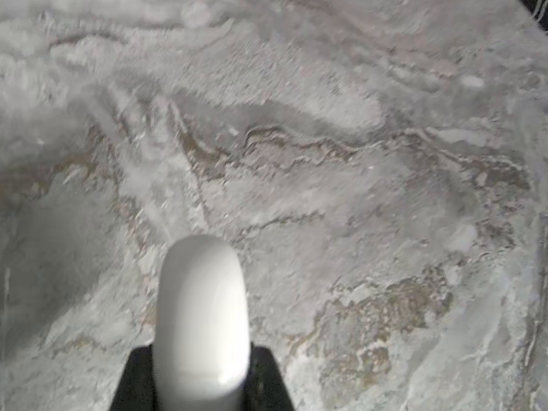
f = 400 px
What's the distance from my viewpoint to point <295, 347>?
Roughly 21.2 centimetres.
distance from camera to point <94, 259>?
It's roughly 16.7 centimetres from the lens.
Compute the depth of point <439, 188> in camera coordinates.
It's roughly 31.2 centimetres from the lens.
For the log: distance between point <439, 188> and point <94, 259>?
24.3 centimetres or so.
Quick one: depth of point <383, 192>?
Close to 27.9 centimetres.
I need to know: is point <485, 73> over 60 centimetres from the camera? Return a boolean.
false
